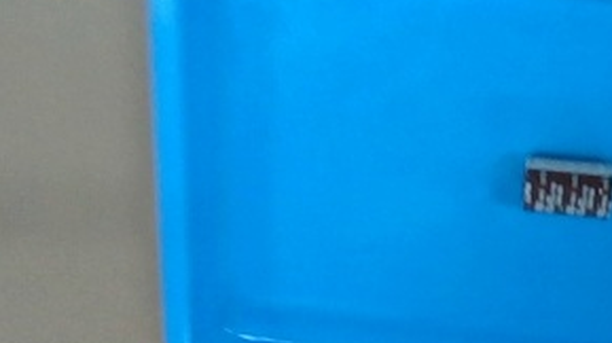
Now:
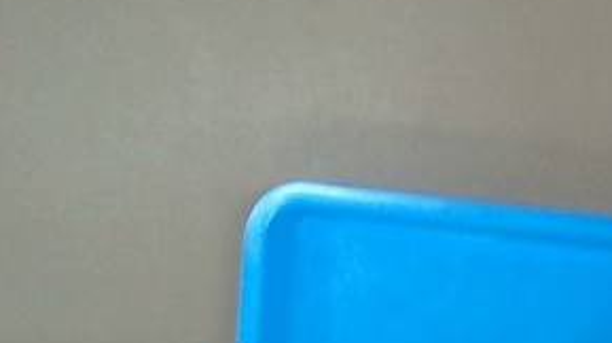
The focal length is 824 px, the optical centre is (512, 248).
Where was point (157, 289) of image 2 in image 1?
[42, 55]
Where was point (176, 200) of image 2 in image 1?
out of view
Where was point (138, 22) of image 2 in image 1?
out of view
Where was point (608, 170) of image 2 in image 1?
out of view
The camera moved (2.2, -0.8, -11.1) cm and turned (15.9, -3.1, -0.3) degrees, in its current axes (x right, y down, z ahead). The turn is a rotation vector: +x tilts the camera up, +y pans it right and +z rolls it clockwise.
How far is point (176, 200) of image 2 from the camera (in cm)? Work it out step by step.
Same point in image 1: out of view, so can't triangulate
Depth by eye ≈ 55.1 cm
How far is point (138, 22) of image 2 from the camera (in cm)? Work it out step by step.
Same point in image 1: out of view, so can't triangulate
Depth by eye ≈ 53.9 cm
